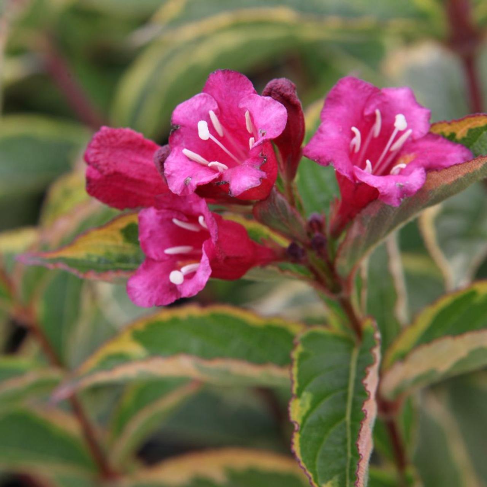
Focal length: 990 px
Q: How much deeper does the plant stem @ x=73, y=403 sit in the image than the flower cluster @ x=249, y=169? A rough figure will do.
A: 102 millimetres
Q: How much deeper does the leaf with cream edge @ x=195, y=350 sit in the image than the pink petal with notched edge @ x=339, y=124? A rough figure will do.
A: 34 millimetres
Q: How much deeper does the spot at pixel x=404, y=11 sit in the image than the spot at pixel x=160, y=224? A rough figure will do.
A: 94 millimetres
